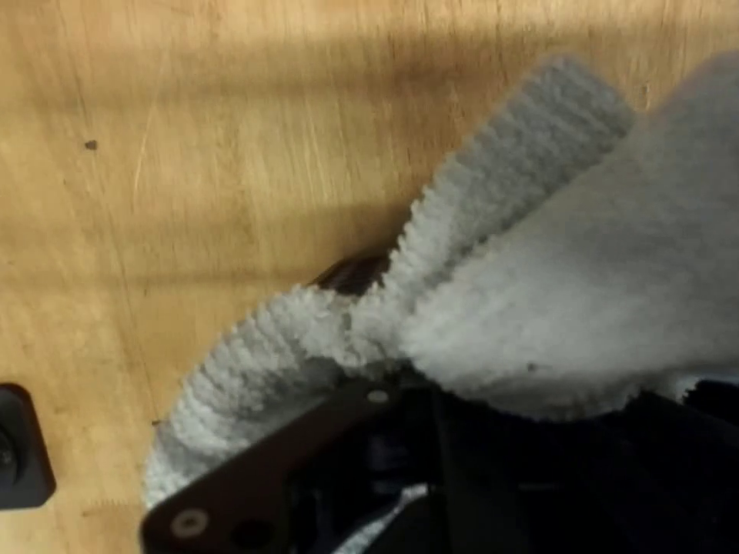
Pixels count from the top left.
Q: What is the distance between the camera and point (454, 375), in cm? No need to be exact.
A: approx. 12 centimeters
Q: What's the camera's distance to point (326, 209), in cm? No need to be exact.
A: approx. 29 centimeters
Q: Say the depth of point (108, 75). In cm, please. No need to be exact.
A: approx. 27 centimeters
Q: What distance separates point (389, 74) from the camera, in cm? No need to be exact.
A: approx. 27 centimeters
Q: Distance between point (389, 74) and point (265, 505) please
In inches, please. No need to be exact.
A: approx. 9 inches
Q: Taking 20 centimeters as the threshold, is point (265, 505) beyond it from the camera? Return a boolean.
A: false
